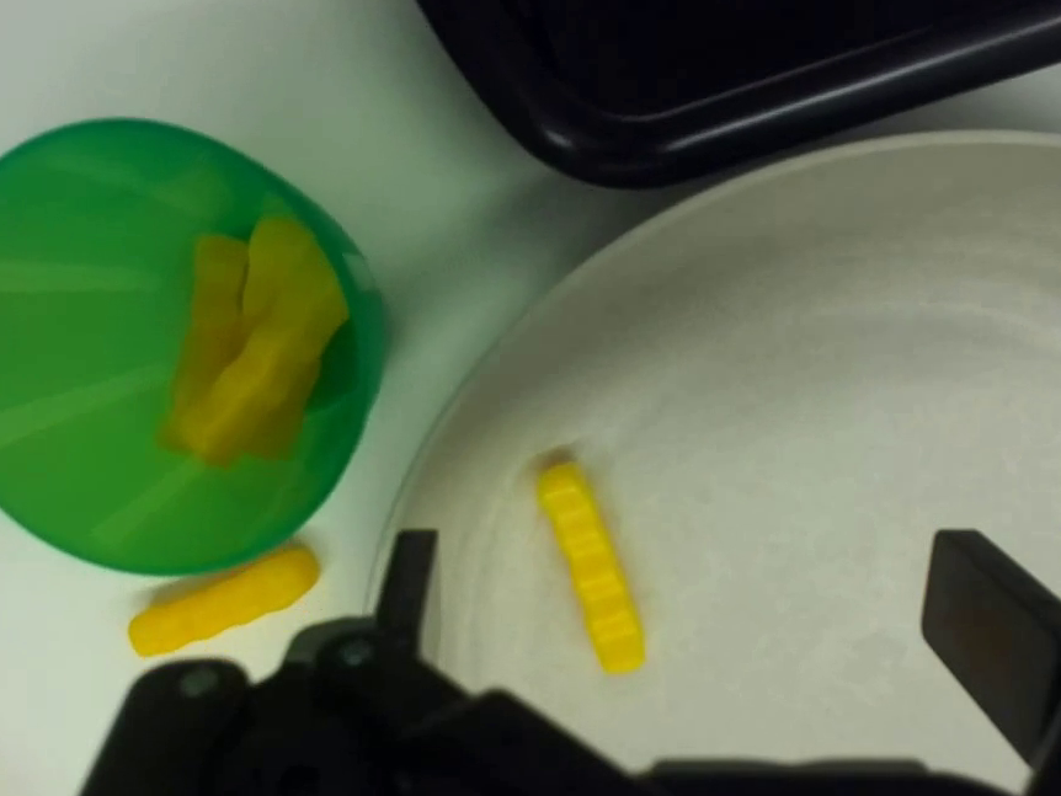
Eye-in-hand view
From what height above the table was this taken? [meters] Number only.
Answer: 0.227
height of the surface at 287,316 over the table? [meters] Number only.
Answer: 0.039
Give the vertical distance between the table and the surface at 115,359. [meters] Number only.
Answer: 0.034
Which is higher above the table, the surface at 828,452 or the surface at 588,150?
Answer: surface at 588,150
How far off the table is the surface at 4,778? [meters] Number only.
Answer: 0.000
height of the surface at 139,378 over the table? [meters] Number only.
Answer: 0.031
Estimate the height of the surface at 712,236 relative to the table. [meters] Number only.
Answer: 0.028
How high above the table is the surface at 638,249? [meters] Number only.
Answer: 0.035
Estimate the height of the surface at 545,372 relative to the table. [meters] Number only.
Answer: 0.022
